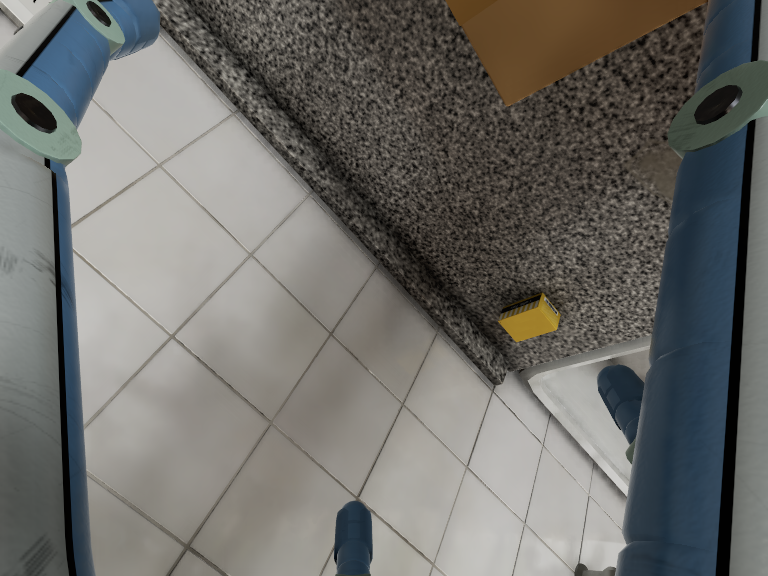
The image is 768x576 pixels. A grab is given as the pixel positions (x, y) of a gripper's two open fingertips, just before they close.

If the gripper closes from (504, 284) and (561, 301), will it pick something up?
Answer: No

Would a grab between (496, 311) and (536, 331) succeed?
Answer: Yes

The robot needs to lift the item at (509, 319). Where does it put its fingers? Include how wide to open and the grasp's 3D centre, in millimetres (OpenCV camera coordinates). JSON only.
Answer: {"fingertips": [[499, 311], [546, 293]], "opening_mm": 89, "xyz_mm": [213, 23, 795]}

